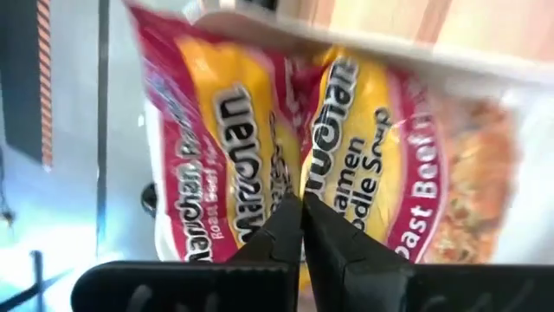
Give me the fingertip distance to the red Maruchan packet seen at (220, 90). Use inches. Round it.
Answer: around 2 inches
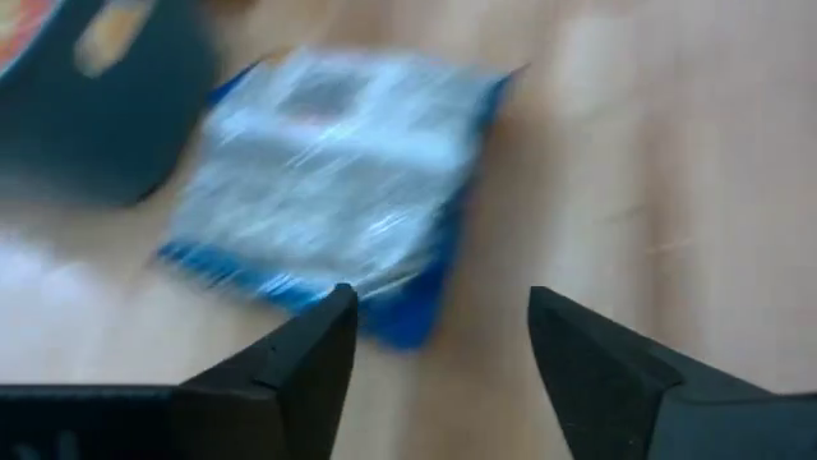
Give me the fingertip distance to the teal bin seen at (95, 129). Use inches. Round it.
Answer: around 6 inches
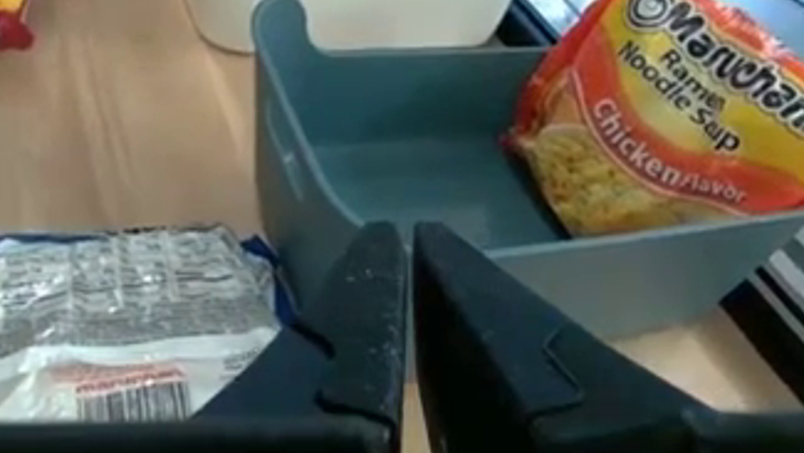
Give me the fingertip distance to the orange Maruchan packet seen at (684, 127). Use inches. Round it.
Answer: around 9 inches
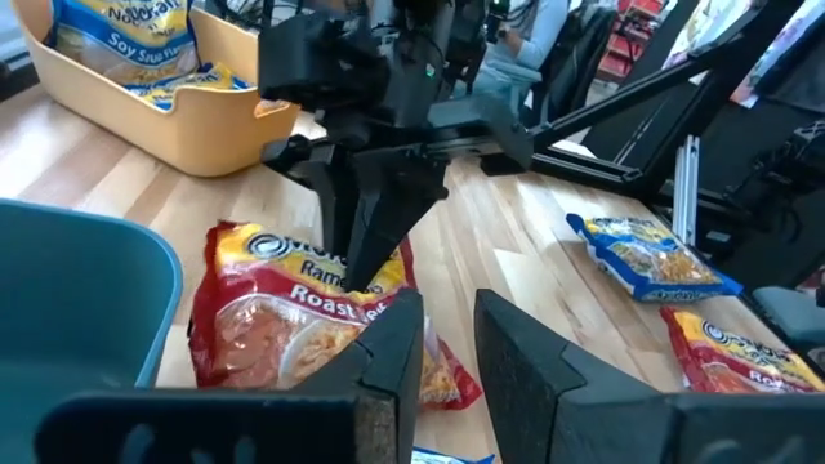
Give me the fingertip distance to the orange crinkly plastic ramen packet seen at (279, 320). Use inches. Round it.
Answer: around 4 inches
